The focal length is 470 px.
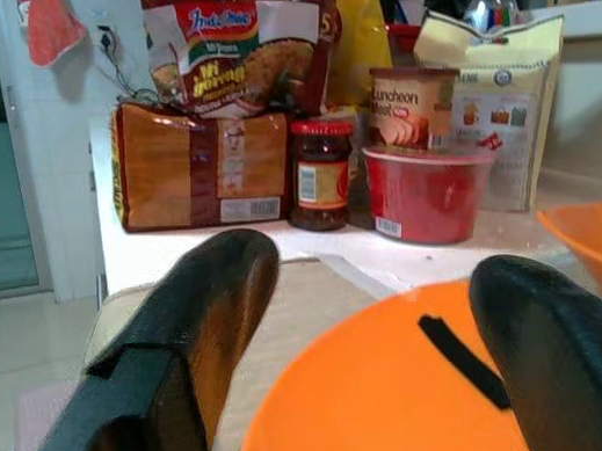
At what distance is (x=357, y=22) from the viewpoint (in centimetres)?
52.6

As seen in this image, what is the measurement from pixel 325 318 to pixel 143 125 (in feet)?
0.89

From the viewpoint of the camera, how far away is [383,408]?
0.698 feet

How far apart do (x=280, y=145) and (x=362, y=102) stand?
0.12 meters

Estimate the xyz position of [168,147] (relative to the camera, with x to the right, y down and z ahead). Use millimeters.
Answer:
(-129, -76, 466)

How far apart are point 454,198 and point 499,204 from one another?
0.17m

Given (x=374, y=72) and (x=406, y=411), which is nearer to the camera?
(x=406, y=411)

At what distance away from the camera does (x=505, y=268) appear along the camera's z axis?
8.8 centimetres

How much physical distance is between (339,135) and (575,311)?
41.7 cm

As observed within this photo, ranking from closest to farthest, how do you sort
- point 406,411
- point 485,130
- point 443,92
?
point 406,411 → point 443,92 → point 485,130

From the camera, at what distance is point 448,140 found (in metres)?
0.47

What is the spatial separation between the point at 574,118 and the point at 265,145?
1.399 feet

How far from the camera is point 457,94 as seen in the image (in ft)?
1.77

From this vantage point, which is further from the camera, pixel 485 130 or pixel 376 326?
pixel 485 130

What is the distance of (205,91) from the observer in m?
0.46

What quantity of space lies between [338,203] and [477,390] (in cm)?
29.0

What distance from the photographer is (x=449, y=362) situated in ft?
0.81

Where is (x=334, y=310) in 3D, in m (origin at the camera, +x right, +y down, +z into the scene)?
(0.023, 0.058, 0.318)

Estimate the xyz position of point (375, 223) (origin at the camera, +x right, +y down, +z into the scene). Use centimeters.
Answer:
(8.1, -0.2, 50.4)

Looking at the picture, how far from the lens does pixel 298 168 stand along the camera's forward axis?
1.603 ft

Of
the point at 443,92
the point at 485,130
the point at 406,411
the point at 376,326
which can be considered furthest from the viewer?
the point at 485,130

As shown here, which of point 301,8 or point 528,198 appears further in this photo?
point 528,198

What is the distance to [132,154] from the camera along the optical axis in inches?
18.12
